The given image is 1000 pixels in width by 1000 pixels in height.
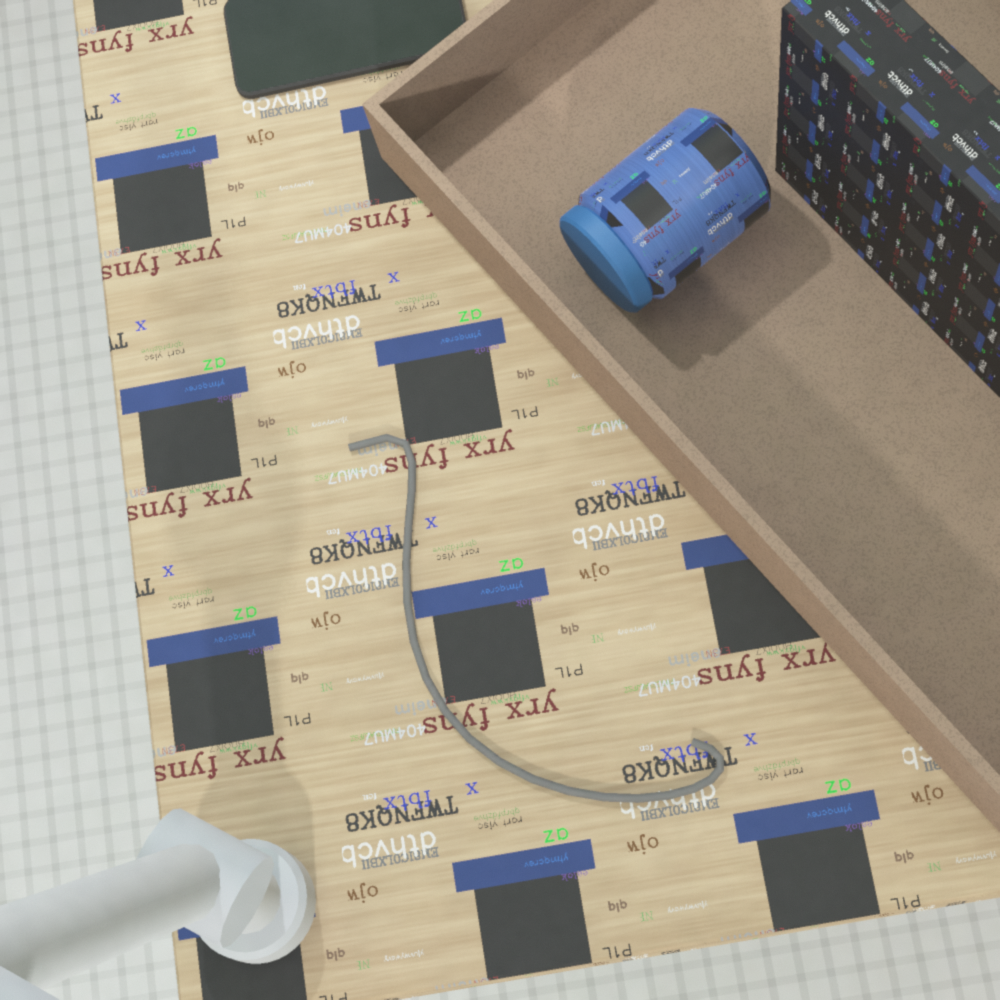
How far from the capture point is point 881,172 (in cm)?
117.1

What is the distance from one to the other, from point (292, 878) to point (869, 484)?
419 mm

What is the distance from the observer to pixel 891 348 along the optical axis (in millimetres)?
1278

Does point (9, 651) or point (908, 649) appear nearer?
point (908, 649)

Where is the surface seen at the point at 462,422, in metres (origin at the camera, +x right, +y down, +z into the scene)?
(-0.024, -0.049, 1.299)

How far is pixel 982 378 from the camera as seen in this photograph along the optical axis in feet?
4.14

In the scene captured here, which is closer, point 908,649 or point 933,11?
point 908,649

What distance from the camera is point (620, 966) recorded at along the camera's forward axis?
210.7 centimetres

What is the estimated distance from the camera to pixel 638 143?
133.8 cm

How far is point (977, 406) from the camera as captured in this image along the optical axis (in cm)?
126.2

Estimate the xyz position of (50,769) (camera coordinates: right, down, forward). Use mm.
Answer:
(-488, 293, 2234)

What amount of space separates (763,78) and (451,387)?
289 millimetres

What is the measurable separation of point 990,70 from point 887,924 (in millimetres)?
1045

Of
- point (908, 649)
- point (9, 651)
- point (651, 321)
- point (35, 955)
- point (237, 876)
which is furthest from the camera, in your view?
point (9, 651)

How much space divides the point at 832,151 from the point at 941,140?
4.93 inches

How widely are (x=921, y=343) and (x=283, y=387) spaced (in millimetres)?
404

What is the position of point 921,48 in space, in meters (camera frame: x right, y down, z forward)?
(0.228, -0.244, 1.111)

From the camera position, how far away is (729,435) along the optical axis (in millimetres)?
1274

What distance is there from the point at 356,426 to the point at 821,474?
0.29 meters

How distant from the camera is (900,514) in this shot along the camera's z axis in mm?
1247

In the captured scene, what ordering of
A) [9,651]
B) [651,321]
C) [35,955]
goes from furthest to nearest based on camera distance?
[9,651] > [651,321] > [35,955]

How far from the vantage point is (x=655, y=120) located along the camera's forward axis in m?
1.34

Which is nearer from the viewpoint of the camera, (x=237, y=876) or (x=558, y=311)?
(x=237, y=876)
